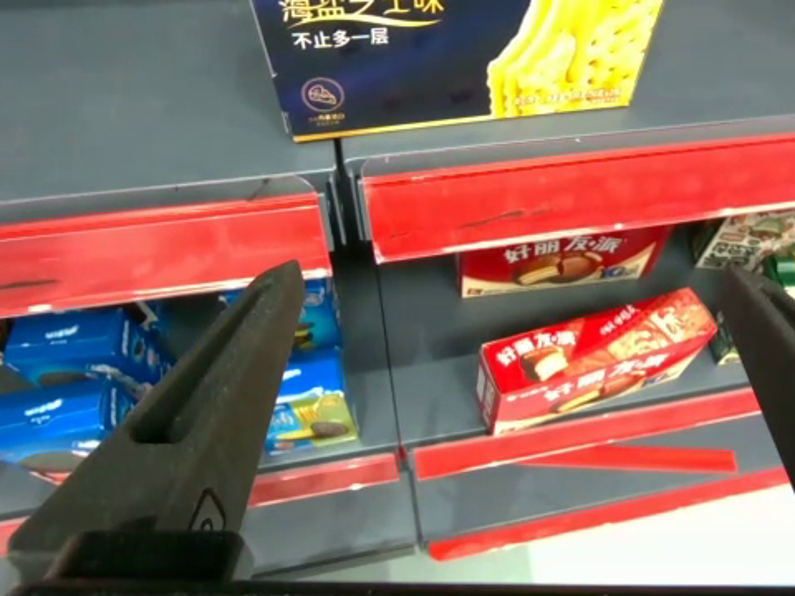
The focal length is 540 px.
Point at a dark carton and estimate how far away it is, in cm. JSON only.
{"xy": [446, 58], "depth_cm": 21.9}
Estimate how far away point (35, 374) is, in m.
0.48
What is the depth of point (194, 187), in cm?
24.2
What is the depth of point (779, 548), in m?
1.01
